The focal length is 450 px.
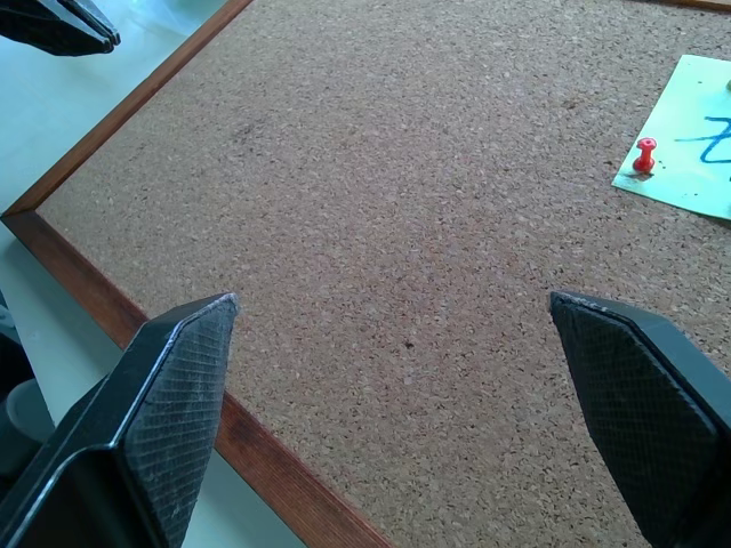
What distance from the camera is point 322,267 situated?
0.632 feet

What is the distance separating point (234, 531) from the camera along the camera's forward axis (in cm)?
15.3

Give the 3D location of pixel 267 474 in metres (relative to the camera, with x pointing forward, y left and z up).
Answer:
(0.157, 0.032, -0.070)

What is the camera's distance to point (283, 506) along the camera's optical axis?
150 millimetres

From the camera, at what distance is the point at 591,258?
16.4 centimetres

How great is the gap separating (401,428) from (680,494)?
0.095m

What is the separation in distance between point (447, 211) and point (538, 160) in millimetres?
45

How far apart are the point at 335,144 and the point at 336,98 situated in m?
0.034

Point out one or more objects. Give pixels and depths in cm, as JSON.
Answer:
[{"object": "red pin", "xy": [645, 154], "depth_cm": 16.9}]

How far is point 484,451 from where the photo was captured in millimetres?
141

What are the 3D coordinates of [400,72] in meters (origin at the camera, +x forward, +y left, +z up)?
(0.241, -0.022, 0.108)

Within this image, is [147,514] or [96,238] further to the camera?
[96,238]

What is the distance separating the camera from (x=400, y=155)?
21.3 cm

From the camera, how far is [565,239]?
0.558 feet

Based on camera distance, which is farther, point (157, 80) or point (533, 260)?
point (157, 80)

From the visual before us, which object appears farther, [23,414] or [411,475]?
[23,414]

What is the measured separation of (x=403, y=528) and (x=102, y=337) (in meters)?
0.161

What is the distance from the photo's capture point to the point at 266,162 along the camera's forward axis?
236 millimetres
